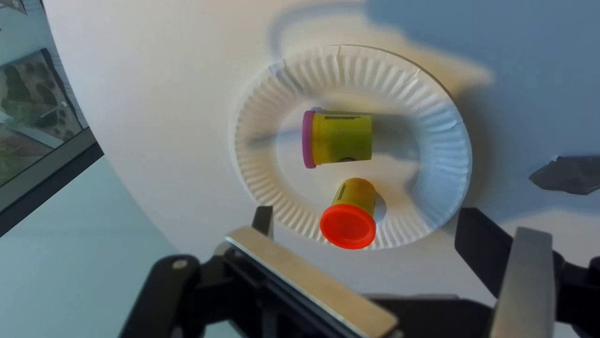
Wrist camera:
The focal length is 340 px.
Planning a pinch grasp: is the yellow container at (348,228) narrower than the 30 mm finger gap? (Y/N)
N.

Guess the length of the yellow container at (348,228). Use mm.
66 mm.

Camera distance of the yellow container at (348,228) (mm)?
307 mm.

